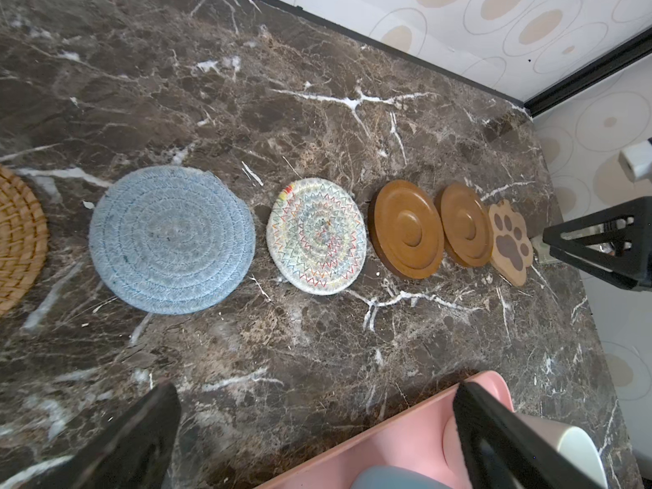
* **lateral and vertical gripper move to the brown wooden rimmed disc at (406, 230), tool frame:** 10.5cm to the right and 4.7cm down
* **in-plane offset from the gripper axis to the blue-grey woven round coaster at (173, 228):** 10.2cm to the left and 0.4cm up
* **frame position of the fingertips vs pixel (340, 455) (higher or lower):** higher
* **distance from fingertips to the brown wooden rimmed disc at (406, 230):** 25.6cm
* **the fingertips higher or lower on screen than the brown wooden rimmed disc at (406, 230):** lower
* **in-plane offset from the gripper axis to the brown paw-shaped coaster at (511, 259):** 29.2cm to the right and 12.2cm down
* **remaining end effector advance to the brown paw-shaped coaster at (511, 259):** 29.5cm
